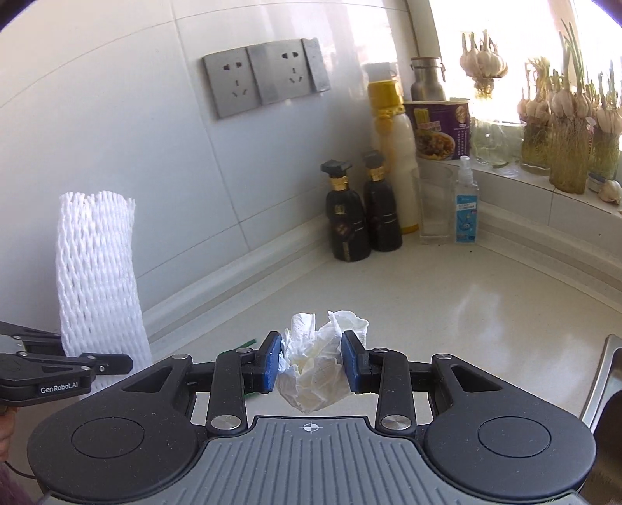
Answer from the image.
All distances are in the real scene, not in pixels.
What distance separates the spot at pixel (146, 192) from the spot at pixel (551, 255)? about 55.0 centimetres
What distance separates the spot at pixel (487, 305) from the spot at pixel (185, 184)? about 40.6 centimetres
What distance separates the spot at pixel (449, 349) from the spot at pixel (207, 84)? about 42.0 centimetres
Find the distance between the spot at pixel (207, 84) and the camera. about 29.1 centimetres
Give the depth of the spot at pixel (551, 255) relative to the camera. about 31.4 centimetres
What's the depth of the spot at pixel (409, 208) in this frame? about 44.4 centimetres
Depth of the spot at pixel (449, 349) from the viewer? about 27.9 centimetres
